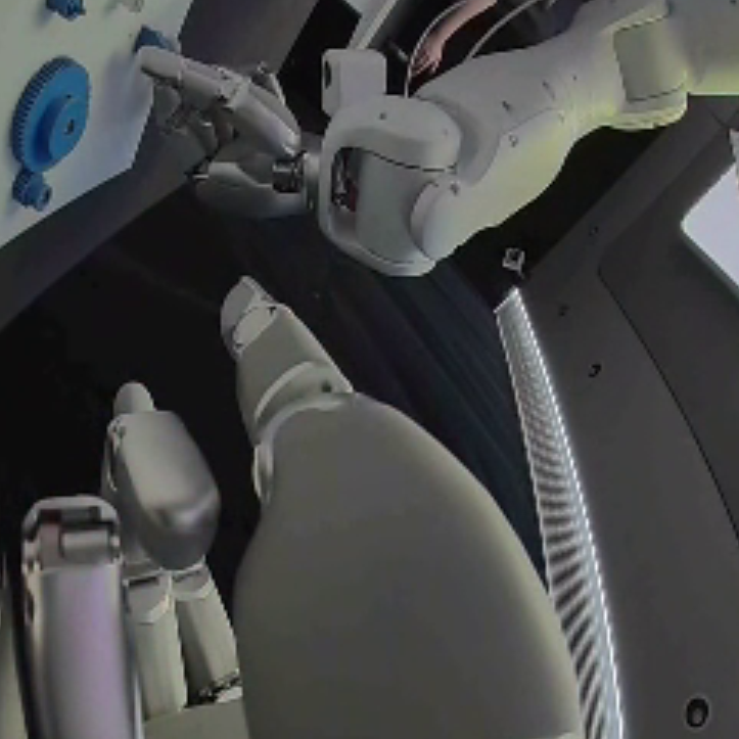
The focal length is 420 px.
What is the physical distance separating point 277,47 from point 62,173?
0.442 meters

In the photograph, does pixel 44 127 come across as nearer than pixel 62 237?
Yes

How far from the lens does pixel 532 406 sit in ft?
7.177

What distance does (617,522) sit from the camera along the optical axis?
1.491 m

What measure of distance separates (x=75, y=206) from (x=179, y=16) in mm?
157

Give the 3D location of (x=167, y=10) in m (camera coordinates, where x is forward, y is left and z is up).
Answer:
(0.248, 0.131, 0.223)

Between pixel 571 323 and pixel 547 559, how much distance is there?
1.210m

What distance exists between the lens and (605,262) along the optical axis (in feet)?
8.065

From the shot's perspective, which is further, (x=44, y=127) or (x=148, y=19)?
(x=148, y=19)

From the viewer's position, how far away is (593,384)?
6.576ft

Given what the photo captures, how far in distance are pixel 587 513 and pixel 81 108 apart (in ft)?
6.134

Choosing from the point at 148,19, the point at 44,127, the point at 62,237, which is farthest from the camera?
the point at 62,237

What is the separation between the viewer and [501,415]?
2019 mm

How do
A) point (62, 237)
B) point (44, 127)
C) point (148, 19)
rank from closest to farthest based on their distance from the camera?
1. point (44, 127)
2. point (148, 19)
3. point (62, 237)

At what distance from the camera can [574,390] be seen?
2.058m

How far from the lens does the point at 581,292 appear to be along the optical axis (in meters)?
2.463

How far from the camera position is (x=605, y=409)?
186.2 centimetres

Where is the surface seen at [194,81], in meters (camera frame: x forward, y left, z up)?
(0.251, 0.109, 0.167)

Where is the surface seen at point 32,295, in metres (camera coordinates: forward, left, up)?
(0.288, 0.294, 0.067)

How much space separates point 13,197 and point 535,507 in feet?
6.474

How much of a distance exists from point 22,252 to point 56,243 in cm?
5.0

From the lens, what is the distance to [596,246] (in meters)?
2.609
